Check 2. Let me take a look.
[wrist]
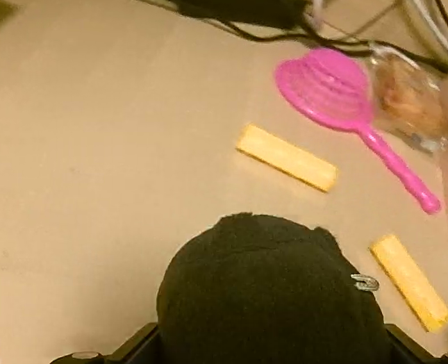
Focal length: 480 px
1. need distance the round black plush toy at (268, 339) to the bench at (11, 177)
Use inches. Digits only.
6.3
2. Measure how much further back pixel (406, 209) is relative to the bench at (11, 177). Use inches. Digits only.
3.9
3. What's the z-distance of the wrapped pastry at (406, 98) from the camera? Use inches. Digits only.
13.9
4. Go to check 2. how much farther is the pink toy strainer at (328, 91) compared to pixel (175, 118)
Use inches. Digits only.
2.0
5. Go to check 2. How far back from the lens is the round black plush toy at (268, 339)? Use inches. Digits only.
4.3
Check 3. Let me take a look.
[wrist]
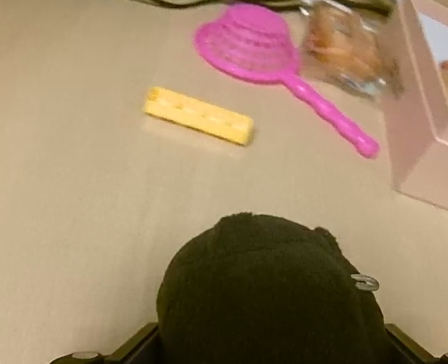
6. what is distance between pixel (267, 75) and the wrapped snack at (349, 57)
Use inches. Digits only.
2.6
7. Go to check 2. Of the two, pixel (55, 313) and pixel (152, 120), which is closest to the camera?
pixel (55, 313)
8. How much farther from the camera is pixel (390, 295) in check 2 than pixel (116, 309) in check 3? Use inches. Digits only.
2.4
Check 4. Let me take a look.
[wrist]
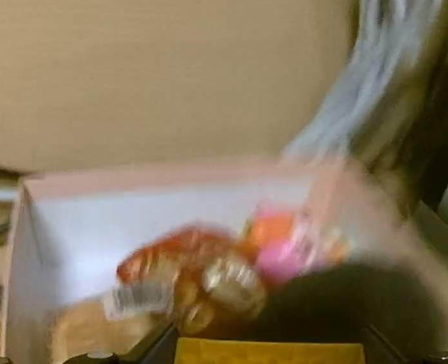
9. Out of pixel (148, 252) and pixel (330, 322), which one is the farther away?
pixel (148, 252)
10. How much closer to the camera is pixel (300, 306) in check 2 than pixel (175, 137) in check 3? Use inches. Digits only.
6.6
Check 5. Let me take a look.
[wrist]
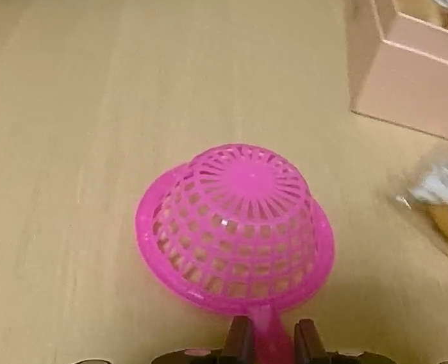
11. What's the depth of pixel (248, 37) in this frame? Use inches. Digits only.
12.4
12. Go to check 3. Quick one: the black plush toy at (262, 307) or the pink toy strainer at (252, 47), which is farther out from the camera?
pink toy strainer
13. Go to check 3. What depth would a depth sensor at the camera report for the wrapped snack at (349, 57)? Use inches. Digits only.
13.7
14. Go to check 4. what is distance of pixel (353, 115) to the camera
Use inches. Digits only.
12.4
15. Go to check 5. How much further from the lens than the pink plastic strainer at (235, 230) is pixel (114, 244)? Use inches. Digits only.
1.2
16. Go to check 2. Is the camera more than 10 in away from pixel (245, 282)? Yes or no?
No
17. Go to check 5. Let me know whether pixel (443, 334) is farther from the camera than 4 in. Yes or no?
Yes
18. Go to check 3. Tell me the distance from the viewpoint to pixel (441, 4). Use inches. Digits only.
15.7
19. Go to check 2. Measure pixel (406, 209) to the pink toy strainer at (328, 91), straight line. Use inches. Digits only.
3.9
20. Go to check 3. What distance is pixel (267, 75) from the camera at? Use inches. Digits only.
13.3
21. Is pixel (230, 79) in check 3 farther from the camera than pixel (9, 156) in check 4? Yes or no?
Yes
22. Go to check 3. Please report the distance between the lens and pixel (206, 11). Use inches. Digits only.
15.2
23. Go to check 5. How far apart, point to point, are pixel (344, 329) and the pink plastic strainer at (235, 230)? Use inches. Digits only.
2.5
